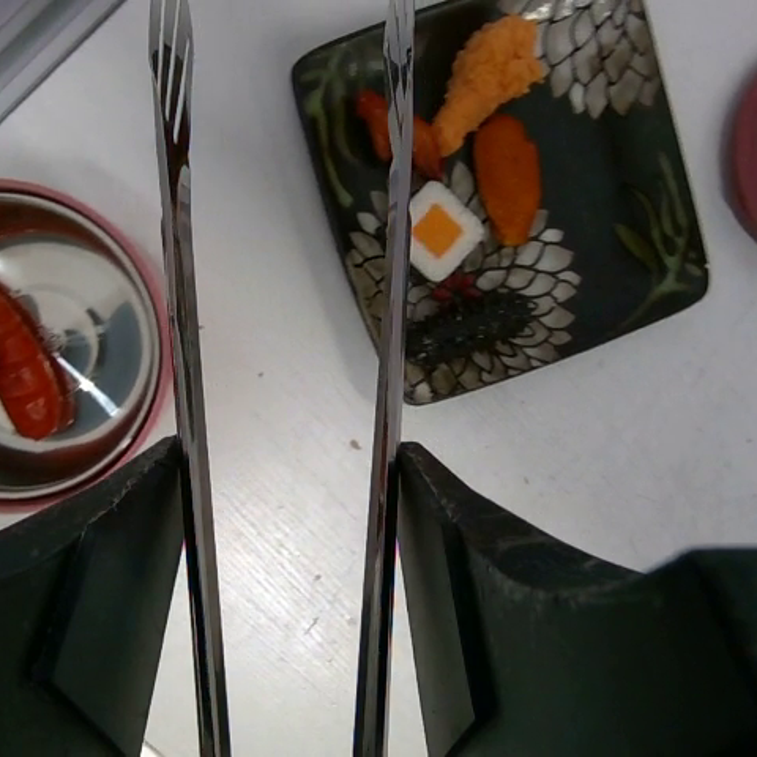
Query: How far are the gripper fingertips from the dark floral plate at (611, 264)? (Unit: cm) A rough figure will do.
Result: 28 cm
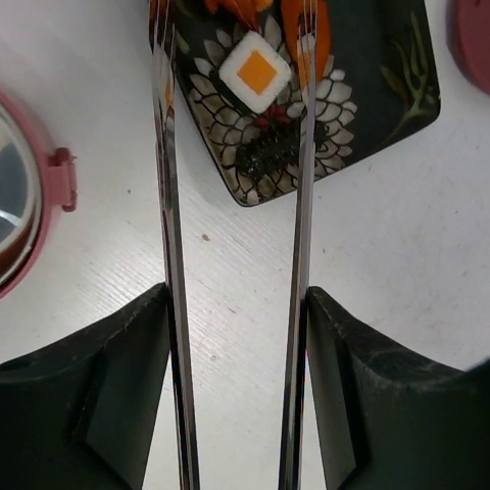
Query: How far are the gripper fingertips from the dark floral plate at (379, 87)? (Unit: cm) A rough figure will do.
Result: 24 cm
